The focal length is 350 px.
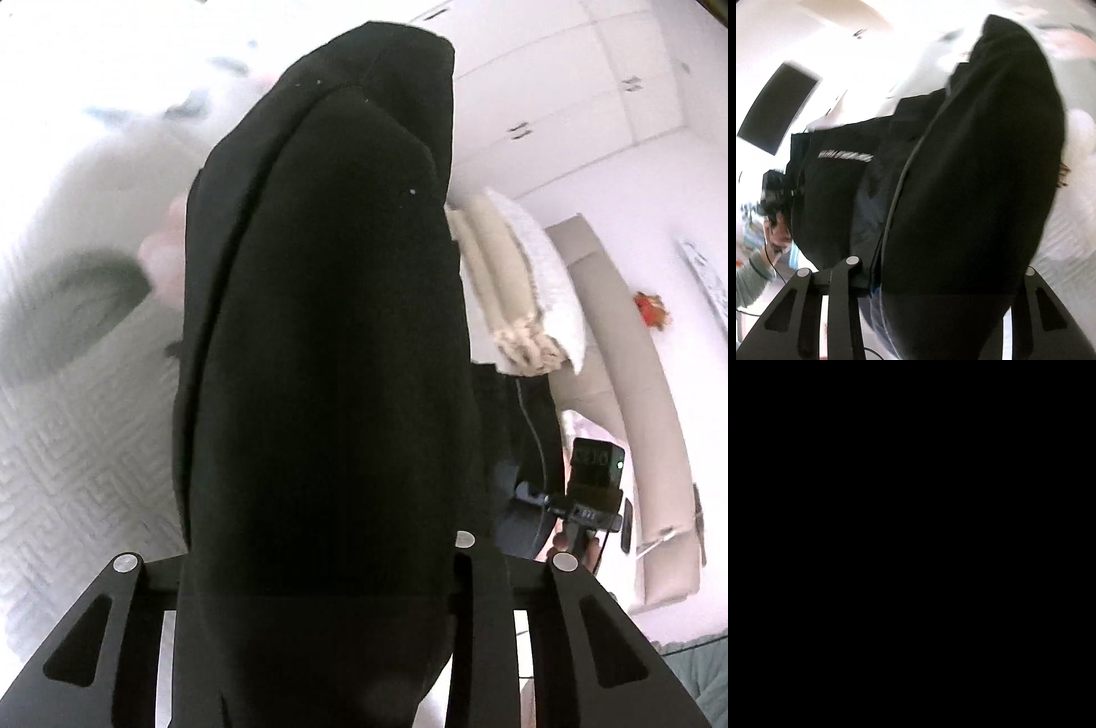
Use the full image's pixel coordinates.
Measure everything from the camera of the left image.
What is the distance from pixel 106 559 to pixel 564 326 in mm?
1196

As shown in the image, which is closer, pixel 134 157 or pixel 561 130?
pixel 134 157

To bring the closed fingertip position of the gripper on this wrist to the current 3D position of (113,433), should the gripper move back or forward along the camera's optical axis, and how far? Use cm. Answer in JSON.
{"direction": "forward", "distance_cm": 3.4}

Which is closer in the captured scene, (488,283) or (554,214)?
(488,283)

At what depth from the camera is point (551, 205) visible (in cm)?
177.1

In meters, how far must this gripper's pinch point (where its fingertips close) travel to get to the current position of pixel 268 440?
0.07

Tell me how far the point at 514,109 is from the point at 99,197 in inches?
80.34

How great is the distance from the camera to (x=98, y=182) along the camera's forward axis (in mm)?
195

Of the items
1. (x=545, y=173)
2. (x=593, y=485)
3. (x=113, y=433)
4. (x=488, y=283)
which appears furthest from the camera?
(x=545, y=173)

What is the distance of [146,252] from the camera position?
221 millimetres

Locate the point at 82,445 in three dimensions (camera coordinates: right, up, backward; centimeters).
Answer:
(-15.9, -4.4, -14.3)

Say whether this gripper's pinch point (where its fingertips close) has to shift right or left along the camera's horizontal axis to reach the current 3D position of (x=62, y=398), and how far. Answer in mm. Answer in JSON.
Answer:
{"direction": "left", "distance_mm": 166}

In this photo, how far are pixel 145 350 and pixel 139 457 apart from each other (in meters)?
0.07

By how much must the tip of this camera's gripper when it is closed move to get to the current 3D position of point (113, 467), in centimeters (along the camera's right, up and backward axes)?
(-13.9, -1.6, -2.7)

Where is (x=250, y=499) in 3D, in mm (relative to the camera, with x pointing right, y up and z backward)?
(-23, -28, -65)

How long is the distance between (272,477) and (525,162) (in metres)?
2.29

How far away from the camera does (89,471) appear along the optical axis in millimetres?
142

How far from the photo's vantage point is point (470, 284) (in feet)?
3.51

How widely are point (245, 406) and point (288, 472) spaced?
1.7 centimetres

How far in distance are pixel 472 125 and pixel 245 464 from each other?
2.08 meters

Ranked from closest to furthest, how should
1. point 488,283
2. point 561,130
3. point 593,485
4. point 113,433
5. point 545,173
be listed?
1. point 113,433
2. point 593,485
3. point 488,283
4. point 561,130
5. point 545,173

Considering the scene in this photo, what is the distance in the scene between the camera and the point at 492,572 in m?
0.07

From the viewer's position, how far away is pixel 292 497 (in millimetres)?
66

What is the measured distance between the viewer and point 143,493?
164 mm

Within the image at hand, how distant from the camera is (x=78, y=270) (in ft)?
0.56

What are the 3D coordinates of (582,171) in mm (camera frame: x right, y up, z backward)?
(1425, 1266, -1645)
